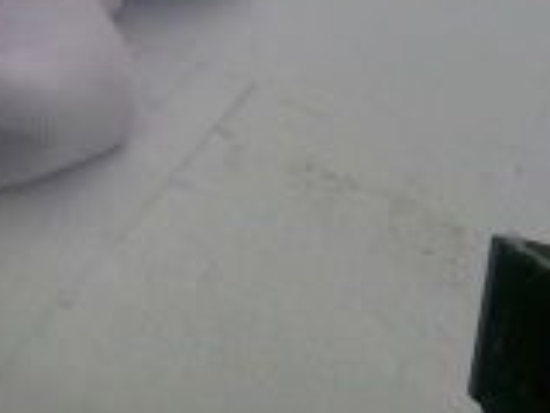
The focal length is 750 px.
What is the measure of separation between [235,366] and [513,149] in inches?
4.07

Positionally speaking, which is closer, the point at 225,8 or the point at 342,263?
the point at 342,263

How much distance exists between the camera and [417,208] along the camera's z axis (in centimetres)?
20.1

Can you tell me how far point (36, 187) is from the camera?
0.641 ft

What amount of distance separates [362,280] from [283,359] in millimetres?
30

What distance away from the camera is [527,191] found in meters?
0.209

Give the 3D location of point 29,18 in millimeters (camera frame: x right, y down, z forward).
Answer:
(-65, -50, 192)

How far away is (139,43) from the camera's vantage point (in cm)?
24.3

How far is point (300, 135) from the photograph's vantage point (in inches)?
8.53

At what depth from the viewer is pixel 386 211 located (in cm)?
20.0

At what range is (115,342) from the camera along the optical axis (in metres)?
0.164

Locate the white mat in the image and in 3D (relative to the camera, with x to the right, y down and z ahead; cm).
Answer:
[362, 270], at (2.0, 1.5, 18.5)

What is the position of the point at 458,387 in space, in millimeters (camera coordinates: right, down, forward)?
(38, 38, 166)

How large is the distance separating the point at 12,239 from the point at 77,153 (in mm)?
30

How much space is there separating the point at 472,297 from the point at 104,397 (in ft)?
0.287

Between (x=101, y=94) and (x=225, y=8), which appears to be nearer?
(x=101, y=94)

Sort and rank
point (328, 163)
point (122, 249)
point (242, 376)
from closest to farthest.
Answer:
point (242, 376)
point (122, 249)
point (328, 163)

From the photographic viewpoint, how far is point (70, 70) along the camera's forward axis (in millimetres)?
189
